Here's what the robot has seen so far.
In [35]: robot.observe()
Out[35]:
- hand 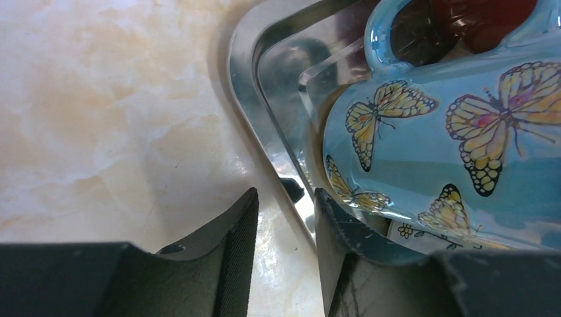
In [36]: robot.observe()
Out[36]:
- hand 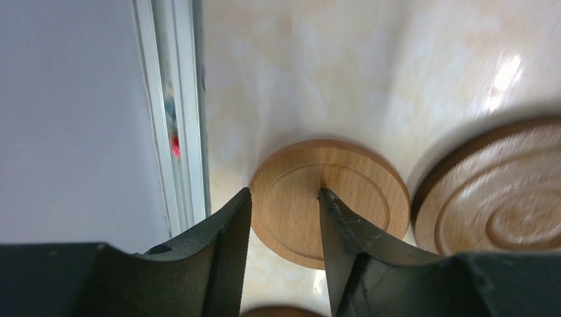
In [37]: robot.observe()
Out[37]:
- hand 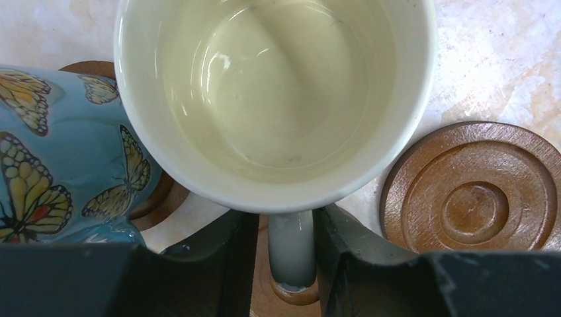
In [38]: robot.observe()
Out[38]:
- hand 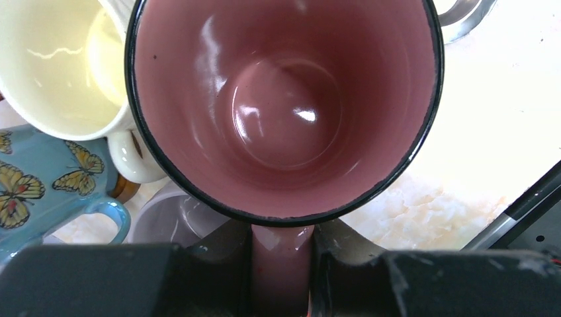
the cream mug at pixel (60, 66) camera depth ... 20 centimetres
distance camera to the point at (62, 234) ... 32 centimetres
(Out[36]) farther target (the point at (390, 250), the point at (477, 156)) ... the point at (477, 156)
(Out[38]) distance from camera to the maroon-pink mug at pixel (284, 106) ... 14 centimetres
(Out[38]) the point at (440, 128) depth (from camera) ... 23 centimetres
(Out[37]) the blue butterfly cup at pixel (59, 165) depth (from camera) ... 10 centimetres
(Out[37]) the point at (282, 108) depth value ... 16 centimetres
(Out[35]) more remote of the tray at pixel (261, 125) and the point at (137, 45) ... the tray at pixel (261, 125)
